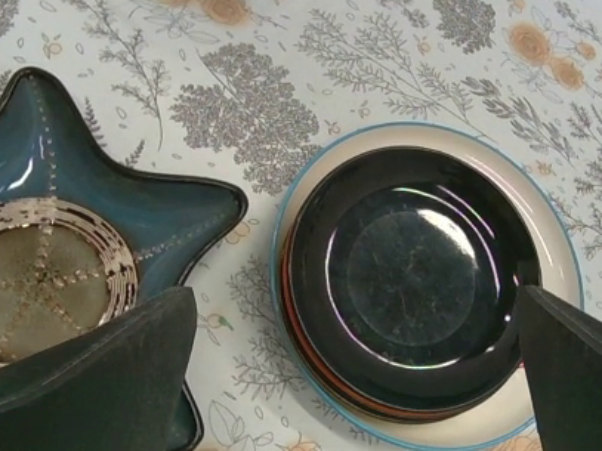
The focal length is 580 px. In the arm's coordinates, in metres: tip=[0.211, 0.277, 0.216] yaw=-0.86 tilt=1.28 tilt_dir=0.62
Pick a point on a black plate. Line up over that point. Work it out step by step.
Black plate: at (413, 253)
Spot straight below the gripper: (258, 393)
Offset right in the picture ≈ 0.079 m
Offset up in the picture ≈ 0.077 m
Picture right, in the arm's axes = (cos(yaw), sin(yaw)) = (cos(-0.86), sin(-0.86)) = (0.652, -0.758)
Picture up, in the arm's axes = (-sin(yaw), cos(yaw)) = (0.758, 0.652)
Move = offset right × picture right + offset up × picture up = 0.079 × (0.652, -0.758) + 0.077 × (0.758, 0.652) = (0.110, -0.010) m
Goal = tip + move = (0.211, 0.277) + (0.110, -0.010) = (0.321, 0.267) m
Length of the move = √(0.110² + (-0.010)²) = 0.110 m
Lined up to begin with (within 0.02 m)? 0.110 ≥ 0.02, so no
